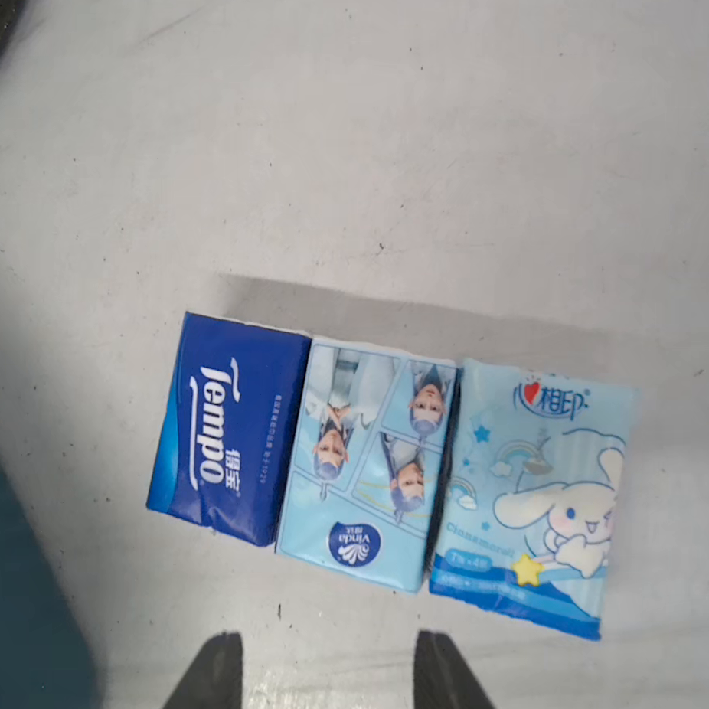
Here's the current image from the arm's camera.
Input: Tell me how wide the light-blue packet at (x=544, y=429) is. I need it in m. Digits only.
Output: 0.048
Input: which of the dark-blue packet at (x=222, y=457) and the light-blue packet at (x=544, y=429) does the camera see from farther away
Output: dark-blue packet
